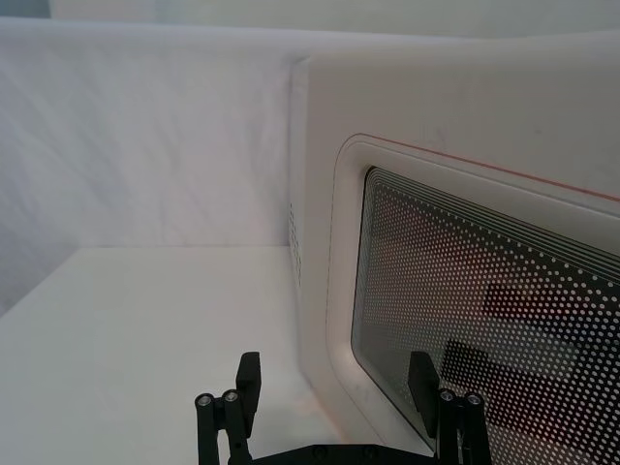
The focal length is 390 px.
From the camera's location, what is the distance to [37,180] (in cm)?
52.0

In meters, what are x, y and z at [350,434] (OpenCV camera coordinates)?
(0.026, 0.142, 0.268)

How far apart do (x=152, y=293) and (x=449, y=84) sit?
16.29 inches

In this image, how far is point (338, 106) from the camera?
0.705 ft

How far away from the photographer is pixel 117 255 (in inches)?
21.24

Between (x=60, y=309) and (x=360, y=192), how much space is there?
0.373 m

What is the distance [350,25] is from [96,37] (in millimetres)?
345

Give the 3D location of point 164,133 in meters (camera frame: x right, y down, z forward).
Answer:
(-0.200, -0.133, 0.512)

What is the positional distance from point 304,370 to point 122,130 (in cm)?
39.6

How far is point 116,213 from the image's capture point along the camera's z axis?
0.552m

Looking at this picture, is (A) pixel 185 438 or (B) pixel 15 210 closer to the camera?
(A) pixel 185 438

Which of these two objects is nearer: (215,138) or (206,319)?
(206,319)

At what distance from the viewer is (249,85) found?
19.56 inches

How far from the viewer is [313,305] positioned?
0.284m

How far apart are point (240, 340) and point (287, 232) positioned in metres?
0.234

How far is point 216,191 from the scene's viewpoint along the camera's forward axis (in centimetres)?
55.4

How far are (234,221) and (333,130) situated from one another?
377 millimetres

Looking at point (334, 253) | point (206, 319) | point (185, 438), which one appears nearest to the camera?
point (334, 253)

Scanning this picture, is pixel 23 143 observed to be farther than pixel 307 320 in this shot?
Yes

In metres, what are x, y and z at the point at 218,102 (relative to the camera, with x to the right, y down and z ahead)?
(-0.124, -0.171, 0.502)

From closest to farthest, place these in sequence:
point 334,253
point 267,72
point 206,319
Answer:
point 334,253, point 206,319, point 267,72

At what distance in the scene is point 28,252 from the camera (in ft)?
1.840

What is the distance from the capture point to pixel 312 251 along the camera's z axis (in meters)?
0.269
